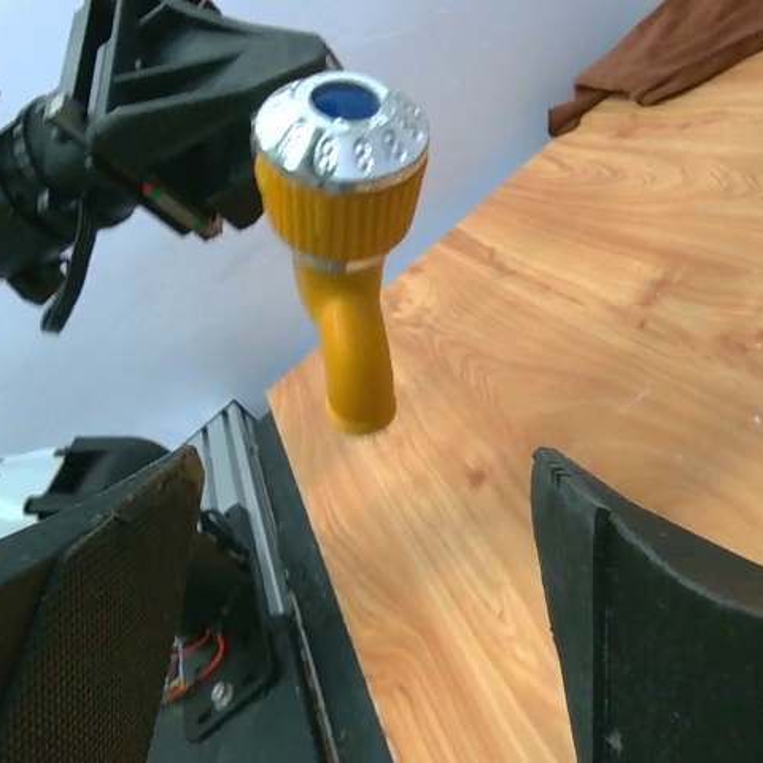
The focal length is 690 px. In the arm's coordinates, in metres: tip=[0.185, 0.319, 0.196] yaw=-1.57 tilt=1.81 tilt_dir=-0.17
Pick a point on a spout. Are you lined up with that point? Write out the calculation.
Spout: pixel (339, 294)
Where the gripper would land if it went straight down: below the picture
Gap right in the picture ≈ 0.006 m
Gap up in the picture ≈ 0.040 m
Picture right, in the arm's axes = (cos(yaw), sin(yaw)) = (cos(-1.57), sin(-1.57)) = (0.001, -1.000)
Picture up, in the arm's axes = (-sin(yaw), cos(yaw)) = (1.000, 0.001)
Move = gap right × picture right + gap up × picture up = 0.006 × (0.001, -1.000) + 0.040 × (1.000, 0.001) = (0.040, -0.006) m
Target = tip + move = (0.185, 0.319) + (0.040, -0.006) = (0.225, 0.313) m
Length of the move = √(0.040² + (-0.006)²) = 0.040 m
Lined up (within 0.02 m)? 0.040 ≥ 0.02, so no
